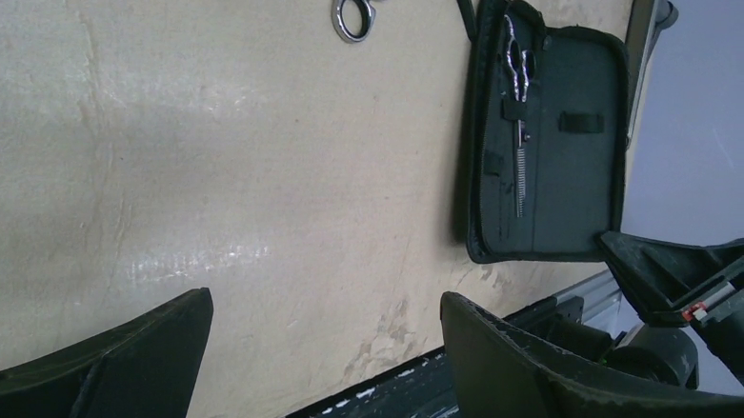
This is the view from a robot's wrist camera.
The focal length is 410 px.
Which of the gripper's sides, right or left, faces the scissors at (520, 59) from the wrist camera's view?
right
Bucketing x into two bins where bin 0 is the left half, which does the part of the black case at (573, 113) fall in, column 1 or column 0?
column 1
